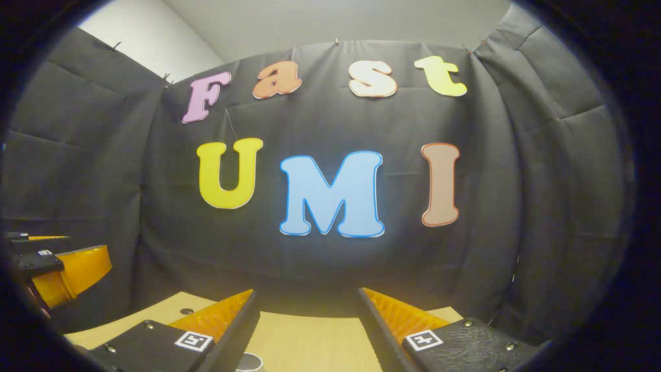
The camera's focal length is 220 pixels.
Tell me the distance from the viewpoint to the point at column 267, row 48. [cm]

207.0 centimetres

Could you estimate how much farther the point at column 233, row 124 is from the camera than the point at column 388, row 274, in cm?

13.7 centimetres

From the camera's point of view, is the point at column 473, row 129 more than 50 centimetres away?

yes

Any idea how far the point at column 451, row 69 is from the point at column 267, row 48, in cm?

235.6 centimetres

Can you tell how far the point at column 451, row 69 is from the camera, in cm?

74.1 centimetres

camera to the point at column 457, row 67 distance pls
[cm]

73.9 centimetres

